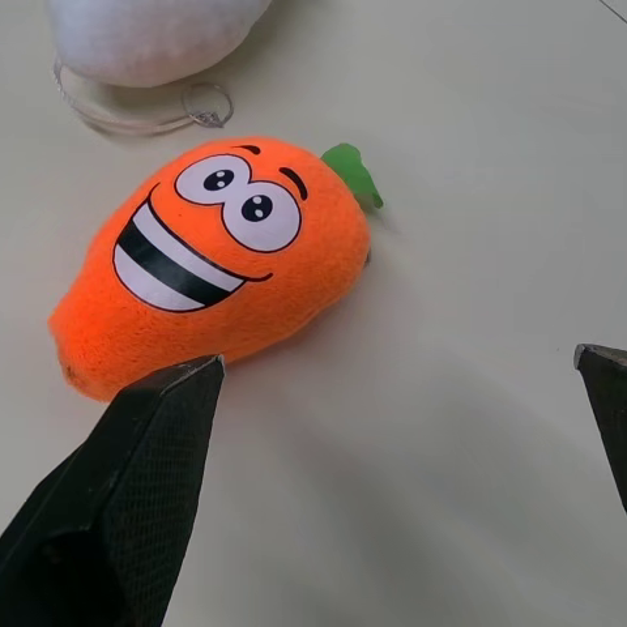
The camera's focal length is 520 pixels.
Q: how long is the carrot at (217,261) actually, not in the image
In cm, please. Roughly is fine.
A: ~10 centimetres
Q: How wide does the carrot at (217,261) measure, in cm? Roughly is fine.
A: ~6 centimetres
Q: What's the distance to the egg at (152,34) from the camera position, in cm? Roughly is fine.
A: ~18 centimetres
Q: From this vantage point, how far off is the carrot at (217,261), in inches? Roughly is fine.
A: ~6 inches
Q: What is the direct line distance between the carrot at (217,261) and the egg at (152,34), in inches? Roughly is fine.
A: ~4 inches
